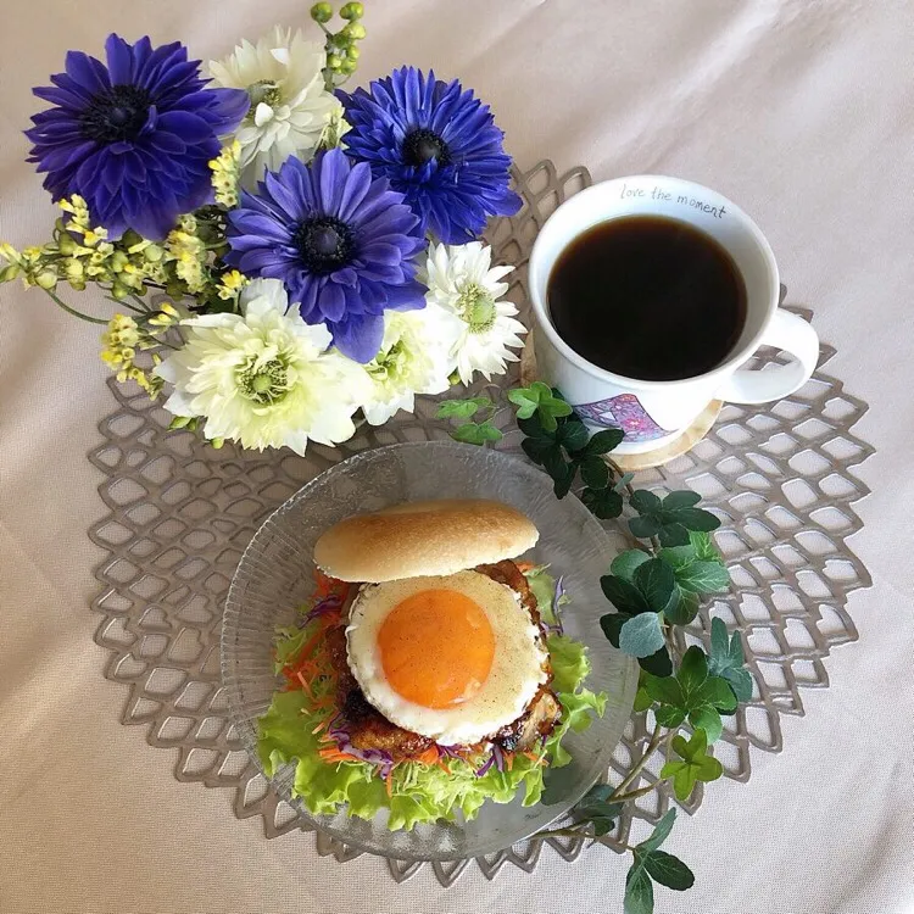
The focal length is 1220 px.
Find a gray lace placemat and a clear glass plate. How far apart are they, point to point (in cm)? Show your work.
Gray lace placemat: at (235, 491), depth ≈ 55.9 cm
Clear glass plate: at (291, 584), depth ≈ 55.6 cm
Difference in the image plane ≈ 5.0 cm
Depth difference = 55.9 − 55.6 = 0.3 cm
Distance = √(difference in the image plane² + depth difference²) = √(5.0² + 0.3²) = 5.0 cm
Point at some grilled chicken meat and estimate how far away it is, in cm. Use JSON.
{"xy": [412, 742], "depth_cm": 52.6}
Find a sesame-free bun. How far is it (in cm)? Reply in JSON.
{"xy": [422, 539], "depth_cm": 49.9}
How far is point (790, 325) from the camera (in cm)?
47.5
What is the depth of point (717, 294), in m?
0.499
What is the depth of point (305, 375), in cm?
42.7
